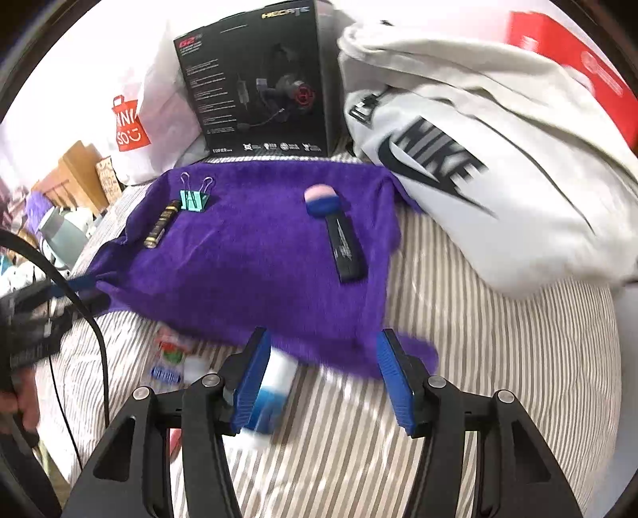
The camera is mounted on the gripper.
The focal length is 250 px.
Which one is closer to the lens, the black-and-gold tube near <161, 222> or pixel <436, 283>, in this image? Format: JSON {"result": "pixel <436, 283>"}
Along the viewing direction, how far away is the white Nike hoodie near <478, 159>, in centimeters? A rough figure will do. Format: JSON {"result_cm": 15}
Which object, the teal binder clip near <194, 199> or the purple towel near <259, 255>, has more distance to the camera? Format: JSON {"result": "teal binder clip"}
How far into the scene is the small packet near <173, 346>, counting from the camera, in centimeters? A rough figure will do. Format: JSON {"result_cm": 17}
